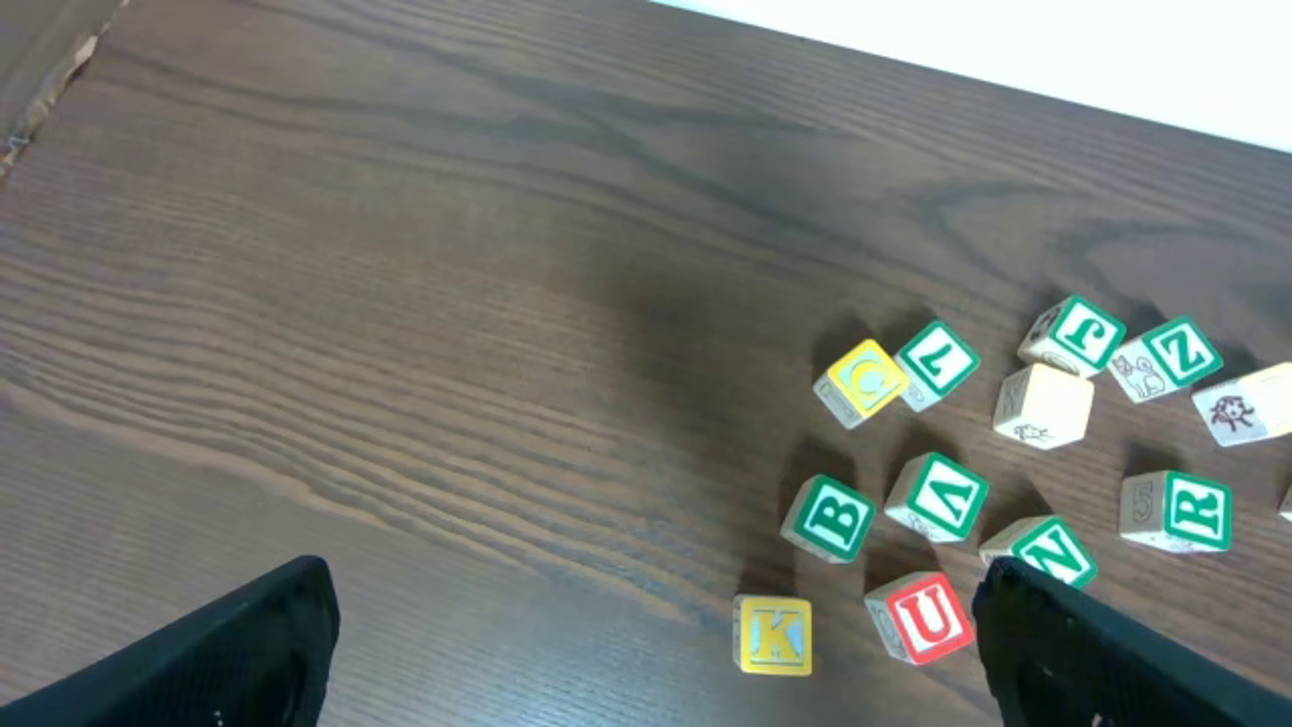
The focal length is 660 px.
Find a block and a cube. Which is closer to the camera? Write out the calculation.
Block: pixel (1046, 396), depth ≈ 30.8 cm
Cube: pixel (925, 629), depth ≈ 27.8 cm
Depths: 27.8 < 30.8
Closer: cube
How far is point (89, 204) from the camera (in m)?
0.37
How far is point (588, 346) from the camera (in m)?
0.35
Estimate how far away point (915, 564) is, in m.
0.32
